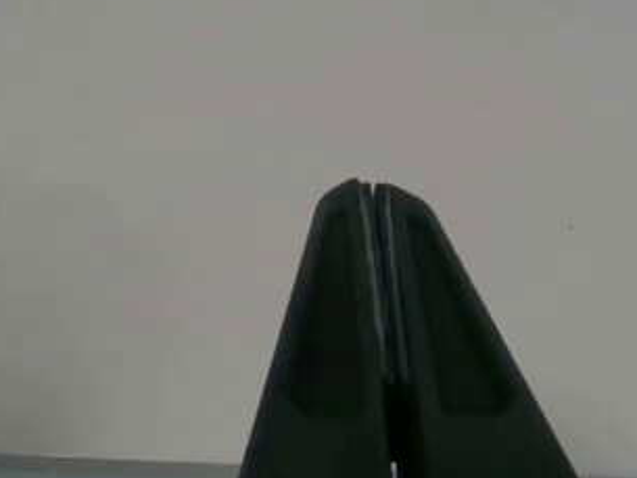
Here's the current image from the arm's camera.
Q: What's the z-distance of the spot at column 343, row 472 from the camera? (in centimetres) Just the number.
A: 6.7
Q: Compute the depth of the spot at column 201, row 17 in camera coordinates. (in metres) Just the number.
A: 0.420
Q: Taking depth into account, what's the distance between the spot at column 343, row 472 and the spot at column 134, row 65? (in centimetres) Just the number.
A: 36.7
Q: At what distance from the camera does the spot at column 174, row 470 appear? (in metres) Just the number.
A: 0.263
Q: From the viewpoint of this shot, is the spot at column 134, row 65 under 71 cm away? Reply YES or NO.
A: YES
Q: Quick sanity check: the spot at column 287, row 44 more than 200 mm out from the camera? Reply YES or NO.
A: YES
